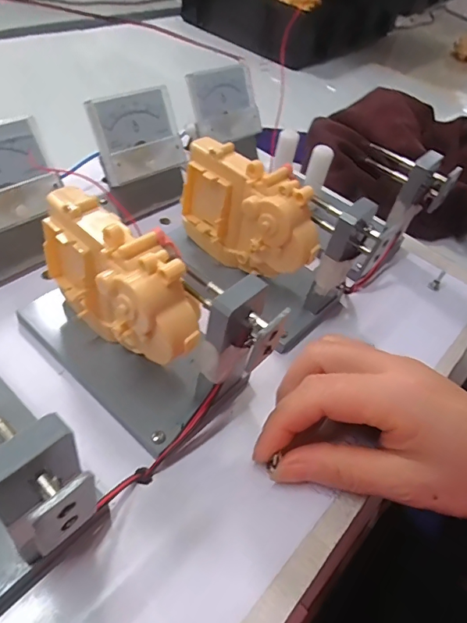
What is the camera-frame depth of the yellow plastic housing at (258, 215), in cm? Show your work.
Edges: (230, 142), (230, 267)
Actual size across the line of sight ≈ 7.8 cm
Size in the image = 267 − 142 = 125 px
Focal length ≈ 450 px
Distance from the camera = focal length × actual size ÷ size in the image = 450 × 7.8 ÷ 125 = 28.1 cm
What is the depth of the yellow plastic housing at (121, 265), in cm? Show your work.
Edges: (43, 237), (198, 322)
Actual size across the line of sight ≈ 8.5 cm
Size in the image = √((198 − 43)² + (322 − 237)²) = 177 px
Distance from the camera = focal length × actual size ÷ size in the image = 450 × 8.5 ÷ 177 = 21.6 cm
